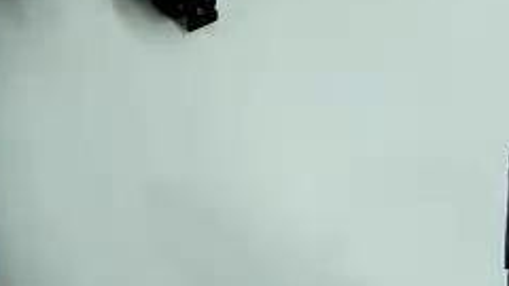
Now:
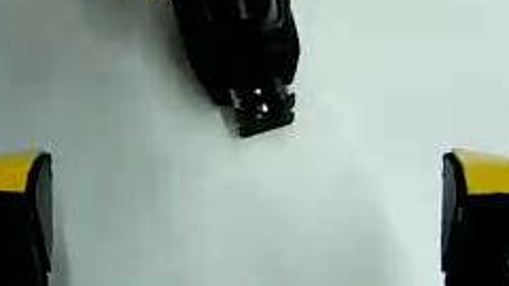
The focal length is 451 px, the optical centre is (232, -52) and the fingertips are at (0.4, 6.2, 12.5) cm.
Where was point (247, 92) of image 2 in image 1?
[188, 4]
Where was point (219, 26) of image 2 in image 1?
out of view
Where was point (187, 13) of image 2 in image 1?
out of view
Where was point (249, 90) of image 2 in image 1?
[189, 2]
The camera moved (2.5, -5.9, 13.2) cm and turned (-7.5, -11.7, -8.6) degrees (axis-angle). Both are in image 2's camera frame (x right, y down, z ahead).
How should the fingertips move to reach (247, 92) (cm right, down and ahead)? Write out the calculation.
In image 1: (188, 4)
Lens distortion: small
With the camera's turn undone = (188, 4) rotated by (7.5, 11.7, 8.6) degrees = (277, -56)
Disparity in y = -56 - 92 = -148 px
Pixels from centre = -56 - (-52) = -4 px
Depth = (focal length * move down - pixels from centre * move ahead) / disparity = (451 * (-5.9) - (-4) * 13.2) / (-148) = (-2660.9 - (-52.8)) / (-148) = -2608.1 / (-148) = 17.6 cm
Right of the camera: about 0.6 cm
Down from the camera: about 5.8 cm
Offset = (right, down, depth) - fingertips = (0.6, 5.8, 17.6) - (0.4, 6.2, 12.5) = (0.2, -0.4, 5.1) cm
Between the fingers? no
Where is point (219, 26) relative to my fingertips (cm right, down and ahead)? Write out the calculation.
In image 1: out of view, so can't triangulate
Depth: about 15.9 cm
Right of the camera = (x - centre x) * depth / focal length = (219 - 232) * 15.9 / 451 = -0.5 cm
Down from the camera = (y - centre y) * depth / focal length = (26 - (-52)) * 15.9 / 451 = 2.7 cm
Offset = (right, down, depth) - fingertips = (-0.5, 2.7, 15.9) - (0.4, 6.2, 12.5) = (-0.9, -3.5, 3.4) cm
Between the fingers? no
